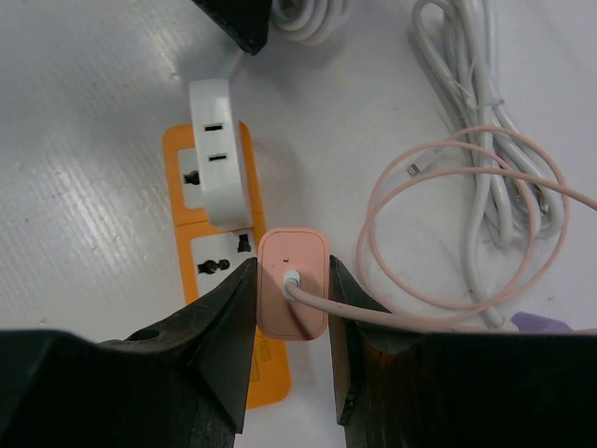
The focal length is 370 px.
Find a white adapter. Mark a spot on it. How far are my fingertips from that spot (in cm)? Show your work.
Where the fingertips would meet: at (292, 267), depth: about 14.9 cm
White adapter: at (218, 147), depth: about 15.4 cm
Ahead = object depth - fingertip depth = 15.4 - 14.9 = 0.5 cm
Right of the fingertips: about -3.1 cm
Down from the fingertips: about -5.0 cm
Distance = sqrt(ahead^2 + right^2 + down^2) = sqrt(0.5^2 + (-3.1)^2 + (-5.0)^2) = 5.9 cm
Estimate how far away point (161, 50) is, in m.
0.23
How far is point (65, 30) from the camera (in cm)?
22.7
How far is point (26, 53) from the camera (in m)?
0.22
